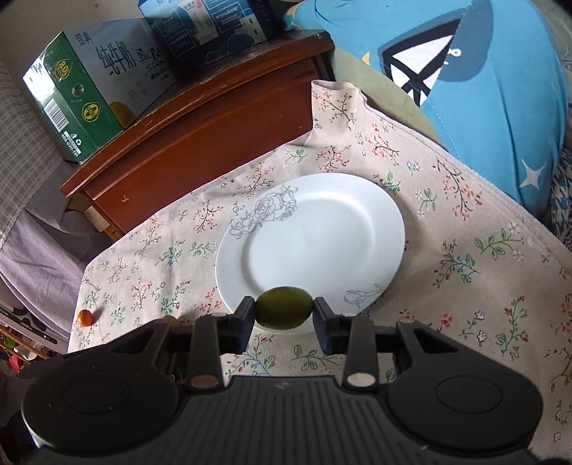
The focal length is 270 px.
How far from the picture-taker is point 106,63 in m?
0.270

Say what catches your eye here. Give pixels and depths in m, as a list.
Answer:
- green fruit [284,313]: 0.134 m

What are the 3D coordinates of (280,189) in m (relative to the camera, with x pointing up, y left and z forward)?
(0.066, 0.004, 0.341)

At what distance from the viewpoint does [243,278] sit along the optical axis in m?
0.279

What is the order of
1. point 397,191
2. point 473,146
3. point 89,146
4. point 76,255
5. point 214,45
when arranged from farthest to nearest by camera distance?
point 76,255 > point 214,45 > point 89,146 > point 397,191 > point 473,146

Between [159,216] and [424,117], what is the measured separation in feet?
1.392

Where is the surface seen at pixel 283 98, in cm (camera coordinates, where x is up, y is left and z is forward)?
(20.7, 0.0, 35.0)

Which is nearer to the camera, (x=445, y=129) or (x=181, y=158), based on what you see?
(x=445, y=129)

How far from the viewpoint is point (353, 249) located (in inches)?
10.04

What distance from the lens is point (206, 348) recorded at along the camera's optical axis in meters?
0.072

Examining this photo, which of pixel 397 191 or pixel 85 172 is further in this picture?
pixel 85 172

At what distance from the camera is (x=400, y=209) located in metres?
0.264

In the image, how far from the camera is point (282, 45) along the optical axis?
0.280 metres

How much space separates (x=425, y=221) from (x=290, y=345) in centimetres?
17.6

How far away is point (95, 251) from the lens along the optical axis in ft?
1.905

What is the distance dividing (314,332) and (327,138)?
0.936 feet

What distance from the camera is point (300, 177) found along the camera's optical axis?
34.0 cm

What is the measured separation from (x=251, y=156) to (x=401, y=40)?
0.974 feet
